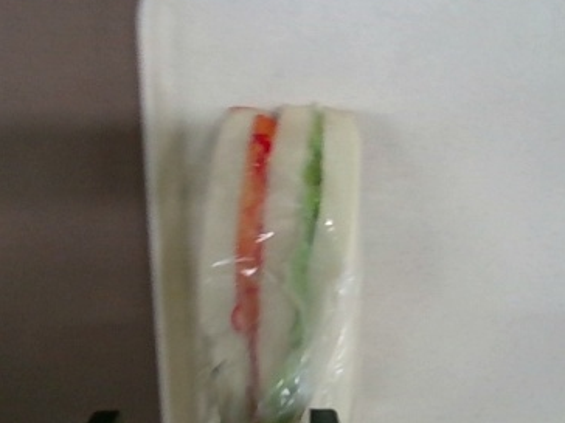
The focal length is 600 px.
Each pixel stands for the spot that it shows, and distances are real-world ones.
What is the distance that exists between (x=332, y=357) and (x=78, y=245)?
12.6 cm

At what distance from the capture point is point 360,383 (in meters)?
0.252

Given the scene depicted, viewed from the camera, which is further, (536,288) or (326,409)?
(536,288)

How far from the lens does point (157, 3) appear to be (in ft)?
0.720

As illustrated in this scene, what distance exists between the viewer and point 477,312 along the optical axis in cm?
24.4

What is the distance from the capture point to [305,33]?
0.221 m

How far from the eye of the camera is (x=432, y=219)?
23.6cm

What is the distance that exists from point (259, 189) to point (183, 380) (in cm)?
11.7

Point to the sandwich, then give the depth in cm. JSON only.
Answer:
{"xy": [264, 349], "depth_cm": 16.1}

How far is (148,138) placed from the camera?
231 mm

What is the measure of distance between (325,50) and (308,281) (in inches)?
3.86

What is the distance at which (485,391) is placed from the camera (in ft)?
0.827

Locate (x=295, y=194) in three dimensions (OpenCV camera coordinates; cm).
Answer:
(0.4, -0.5, 17.2)

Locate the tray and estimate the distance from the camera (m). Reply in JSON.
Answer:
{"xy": [544, 211], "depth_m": 0.234}

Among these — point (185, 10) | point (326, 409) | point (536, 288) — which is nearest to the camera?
point (326, 409)

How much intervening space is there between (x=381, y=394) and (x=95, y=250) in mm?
133

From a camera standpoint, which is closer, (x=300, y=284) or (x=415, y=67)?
(x=300, y=284)

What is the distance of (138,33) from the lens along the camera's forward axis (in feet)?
0.732

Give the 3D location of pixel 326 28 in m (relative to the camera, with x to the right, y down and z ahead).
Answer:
(0.016, -0.066, 0.221)
